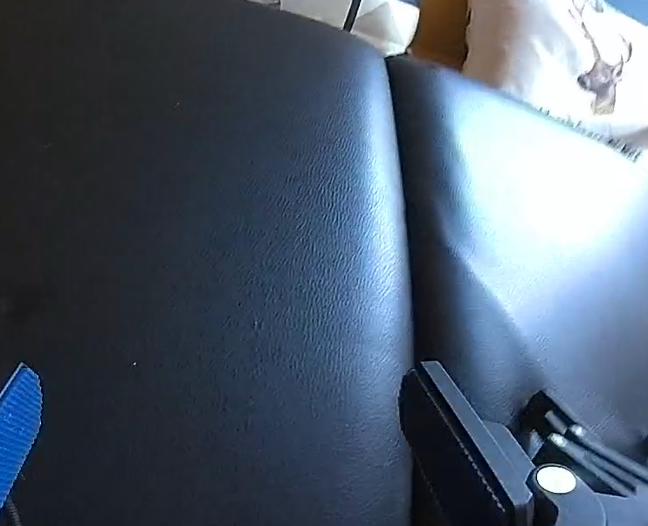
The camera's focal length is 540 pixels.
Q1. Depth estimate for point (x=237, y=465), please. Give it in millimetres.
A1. 195 mm

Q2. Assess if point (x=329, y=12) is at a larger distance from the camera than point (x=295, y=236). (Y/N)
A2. Y

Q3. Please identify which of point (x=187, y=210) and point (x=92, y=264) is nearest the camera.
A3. point (x=92, y=264)

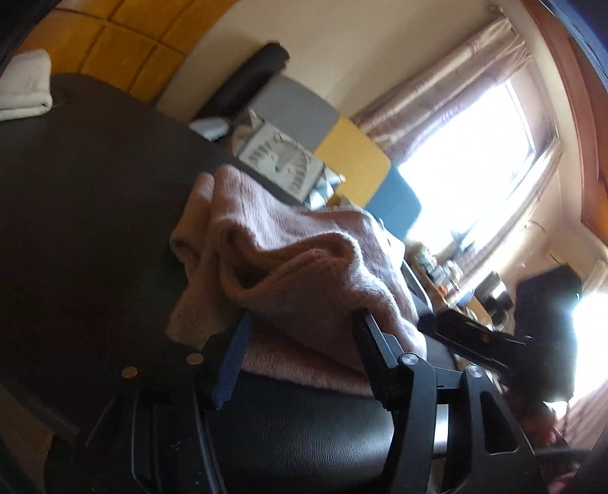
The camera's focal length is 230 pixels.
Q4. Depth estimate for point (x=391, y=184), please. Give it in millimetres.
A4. 1144 mm

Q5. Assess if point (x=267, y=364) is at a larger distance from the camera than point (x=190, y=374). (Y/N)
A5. Y

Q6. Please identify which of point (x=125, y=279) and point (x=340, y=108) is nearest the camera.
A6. point (x=125, y=279)

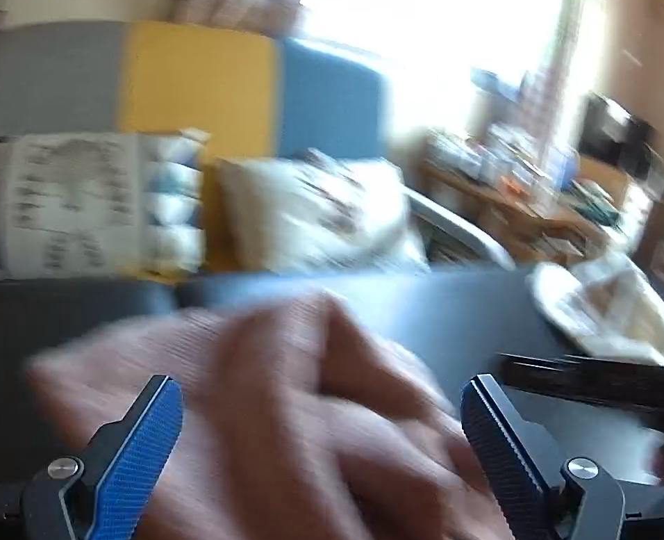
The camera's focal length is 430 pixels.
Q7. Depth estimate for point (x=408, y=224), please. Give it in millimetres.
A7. 1142 mm

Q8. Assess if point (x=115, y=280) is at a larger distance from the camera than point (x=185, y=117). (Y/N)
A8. N

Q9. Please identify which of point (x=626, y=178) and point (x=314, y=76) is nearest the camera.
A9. point (x=314, y=76)

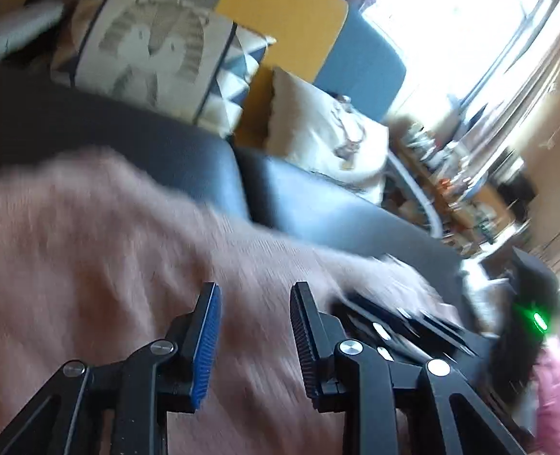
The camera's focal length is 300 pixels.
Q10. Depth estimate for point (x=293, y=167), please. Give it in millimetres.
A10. 395 mm

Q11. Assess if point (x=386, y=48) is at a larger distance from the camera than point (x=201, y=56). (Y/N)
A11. Y

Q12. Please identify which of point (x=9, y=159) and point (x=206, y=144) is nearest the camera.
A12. point (x=9, y=159)

